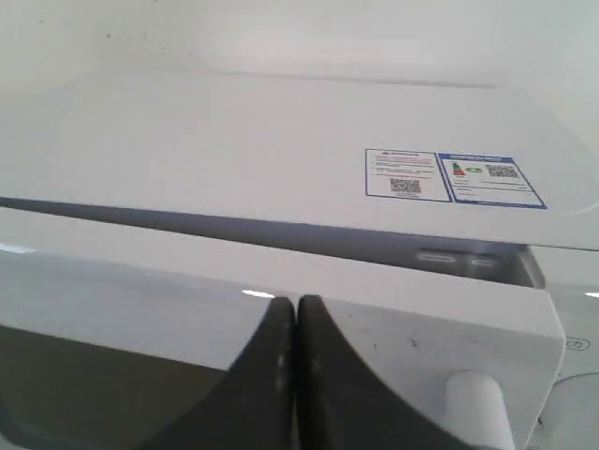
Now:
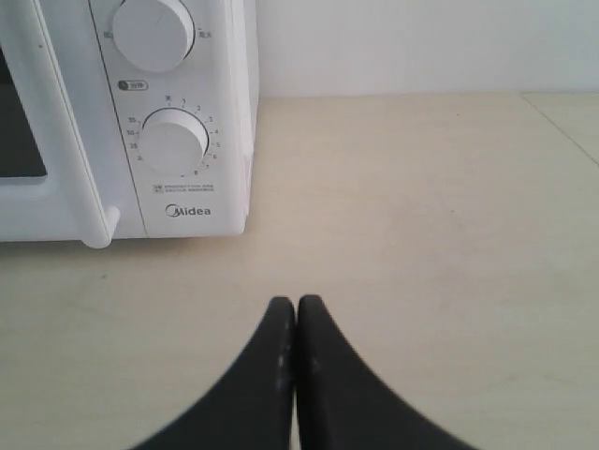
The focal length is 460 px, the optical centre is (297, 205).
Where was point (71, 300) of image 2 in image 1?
out of view
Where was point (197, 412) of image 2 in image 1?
on the gripper
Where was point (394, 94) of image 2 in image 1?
out of view
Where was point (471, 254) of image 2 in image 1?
out of view
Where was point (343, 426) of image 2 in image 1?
on the gripper
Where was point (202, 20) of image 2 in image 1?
out of view
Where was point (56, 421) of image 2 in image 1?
out of view
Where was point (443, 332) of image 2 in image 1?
out of view
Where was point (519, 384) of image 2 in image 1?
out of view
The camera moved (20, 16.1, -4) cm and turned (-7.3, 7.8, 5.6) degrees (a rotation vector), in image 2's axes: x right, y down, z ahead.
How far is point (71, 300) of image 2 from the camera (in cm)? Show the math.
Match in image 1: out of view, so can't triangulate
Depth by eye ≈ 35.1 cm
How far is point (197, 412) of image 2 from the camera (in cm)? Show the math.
Match in image 1: it moves with the camera, so can't triangulate
Depth by eye ≈ 6.8 cm
